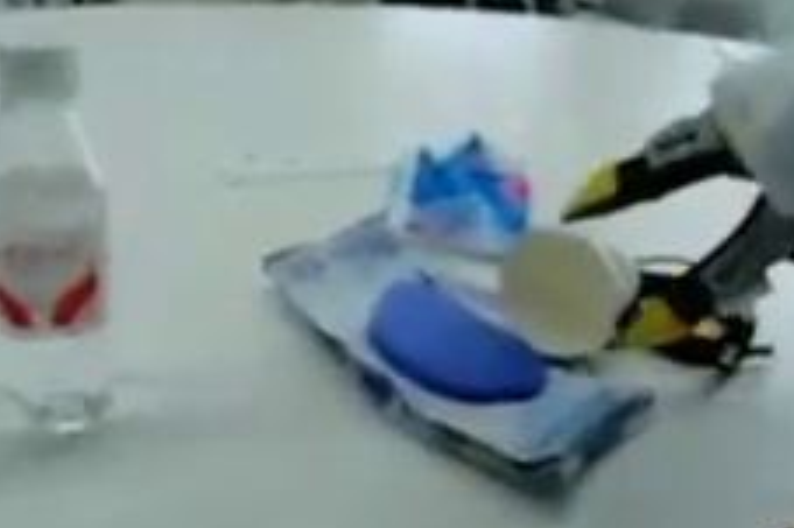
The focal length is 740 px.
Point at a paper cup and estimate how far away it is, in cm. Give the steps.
Location: (568, 288)
Edge pixels: (535, 343), (587, 239)
Span in pixels = sqrt((587 - 535)**2 + (343 - 239)**2) = 116 px
Physical span ~ 6.5 cm
Depth = focal length * physical span / span in pixels = 740 * 6.5 / 116 = 41.5 cm
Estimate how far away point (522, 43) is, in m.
1.11
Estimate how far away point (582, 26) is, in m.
1.31
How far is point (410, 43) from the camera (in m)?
1.00
